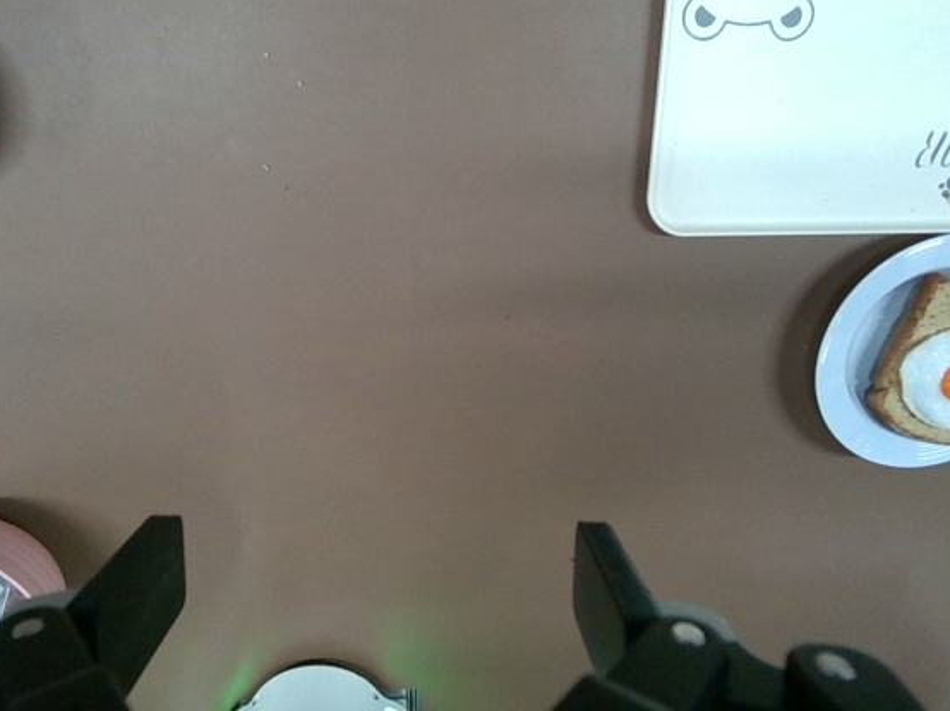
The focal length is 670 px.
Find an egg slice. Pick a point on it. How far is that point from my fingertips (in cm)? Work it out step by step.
Where the fingertips would meet: at (380, 558), depth ≈ 16.4 cm
Egg slice: at (933, 369), depth ≈ 56.8 cm
Forward = object depth − fingertip depth = 56.8 − 16.4 = 40.4 cm
Right of the fingertips ≈ 45.1 cm
Down from the fingertips ≈ -0.9 cm
Distance = √(forward² + right² + down²) = √(40.4² + 45.1² + (-0.9)²) = 60.6 cm
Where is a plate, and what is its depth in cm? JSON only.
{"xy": [865, 321], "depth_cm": 57.7}
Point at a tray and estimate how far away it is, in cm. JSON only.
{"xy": [811, 86], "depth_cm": 52.9}
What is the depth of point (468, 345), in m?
0.584
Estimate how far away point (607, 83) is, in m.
0.524
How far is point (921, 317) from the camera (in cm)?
56.5
